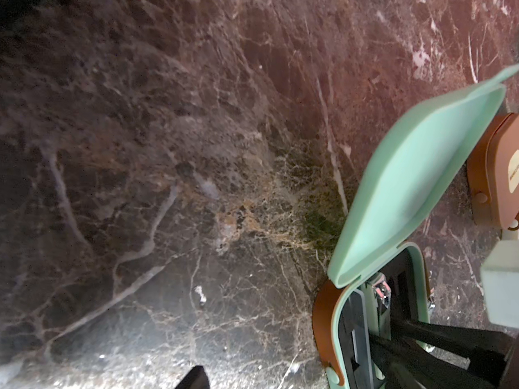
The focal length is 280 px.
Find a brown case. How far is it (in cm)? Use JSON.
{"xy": [499, 159], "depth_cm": 28.5}
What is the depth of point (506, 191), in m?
0.308
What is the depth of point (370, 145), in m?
0.203
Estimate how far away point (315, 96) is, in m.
0.168
